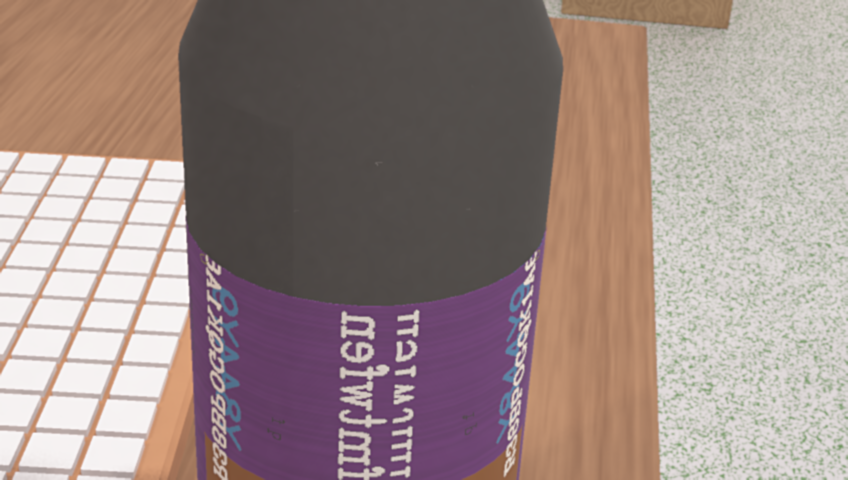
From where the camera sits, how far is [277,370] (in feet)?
0.860

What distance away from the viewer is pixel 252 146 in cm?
24.0

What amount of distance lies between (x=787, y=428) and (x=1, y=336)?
1360mm

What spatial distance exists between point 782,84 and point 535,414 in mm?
2280

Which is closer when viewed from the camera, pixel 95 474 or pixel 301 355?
pixel 301 355

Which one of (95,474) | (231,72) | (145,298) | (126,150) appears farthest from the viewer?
(126,150)

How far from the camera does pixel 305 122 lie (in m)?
0.233

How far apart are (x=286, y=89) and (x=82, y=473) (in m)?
0.215

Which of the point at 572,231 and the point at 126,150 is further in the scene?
the point at 126,150

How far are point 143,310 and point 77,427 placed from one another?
0.226ft

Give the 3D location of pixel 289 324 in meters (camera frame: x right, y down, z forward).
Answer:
(-0.026, 0.016, 0.255)

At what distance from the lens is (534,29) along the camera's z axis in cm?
24.9

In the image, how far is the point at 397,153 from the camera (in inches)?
9.25

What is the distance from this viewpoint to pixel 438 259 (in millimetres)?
249

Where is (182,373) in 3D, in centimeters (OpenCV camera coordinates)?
(-8.3, 4.6, 45.7)

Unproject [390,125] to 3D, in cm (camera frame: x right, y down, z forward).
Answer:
(-0.6, -2.0, 23.3)

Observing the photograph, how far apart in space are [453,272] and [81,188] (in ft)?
1.128

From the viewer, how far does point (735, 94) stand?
2566mm

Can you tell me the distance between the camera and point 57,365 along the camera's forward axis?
0.457 meters

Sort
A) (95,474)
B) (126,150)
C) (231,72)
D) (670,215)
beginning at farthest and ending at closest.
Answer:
(670,215), (126,150), (95,474), (231,72)

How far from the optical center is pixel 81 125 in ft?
2.134

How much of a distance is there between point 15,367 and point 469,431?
9.00 inches
